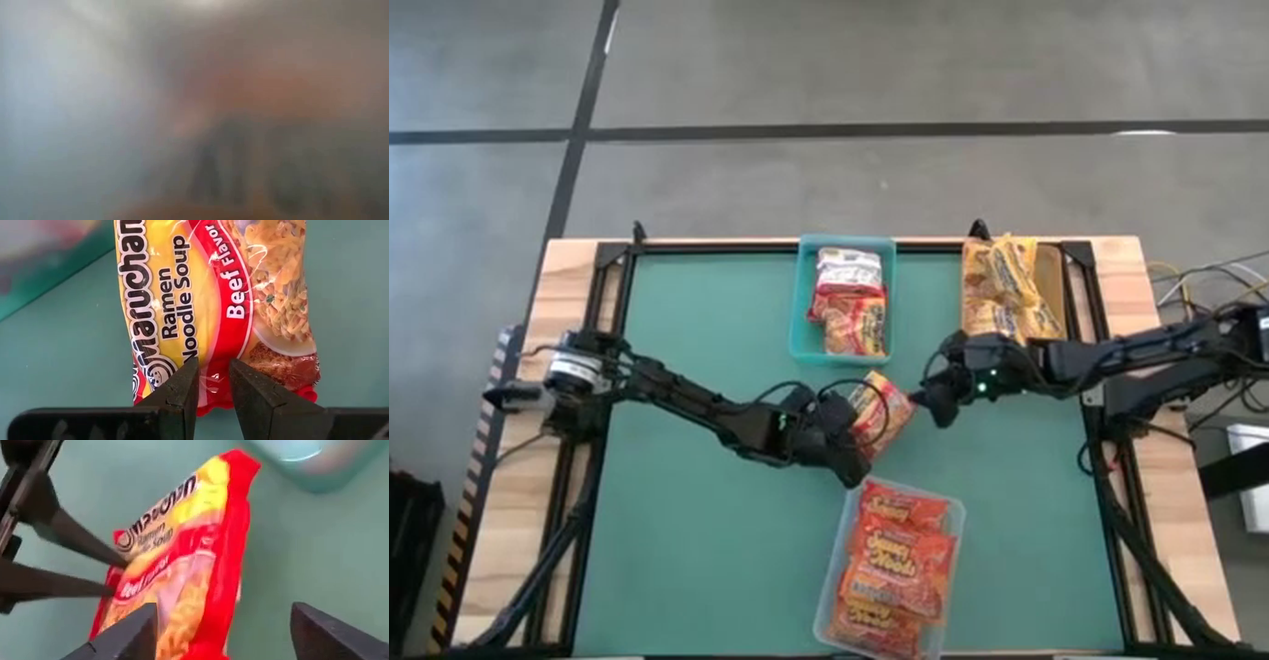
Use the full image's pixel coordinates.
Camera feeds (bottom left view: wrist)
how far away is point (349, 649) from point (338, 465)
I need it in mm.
roughly 118mm

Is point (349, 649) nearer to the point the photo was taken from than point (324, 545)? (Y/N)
Y

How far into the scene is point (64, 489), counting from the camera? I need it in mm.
364mm or so.

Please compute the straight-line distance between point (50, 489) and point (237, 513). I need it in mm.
Somewhere around 134mm.

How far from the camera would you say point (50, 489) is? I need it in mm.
I'd estimate 216mm.

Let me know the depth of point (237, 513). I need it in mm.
156mm.

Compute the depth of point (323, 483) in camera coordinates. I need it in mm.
The depth is 175mm.

